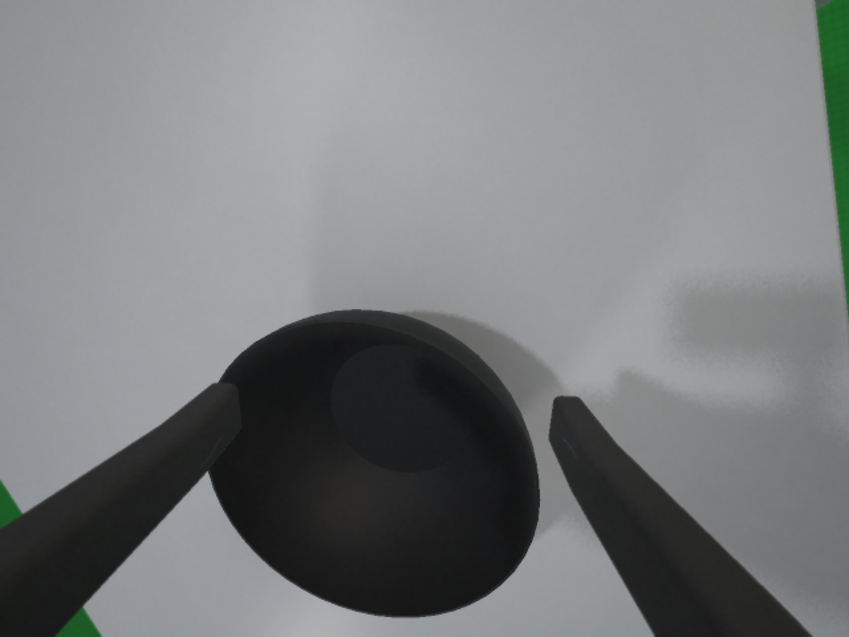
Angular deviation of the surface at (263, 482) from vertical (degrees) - 18°
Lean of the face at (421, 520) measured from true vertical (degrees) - 37°
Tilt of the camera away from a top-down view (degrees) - 21°
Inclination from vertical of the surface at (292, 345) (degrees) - 29°
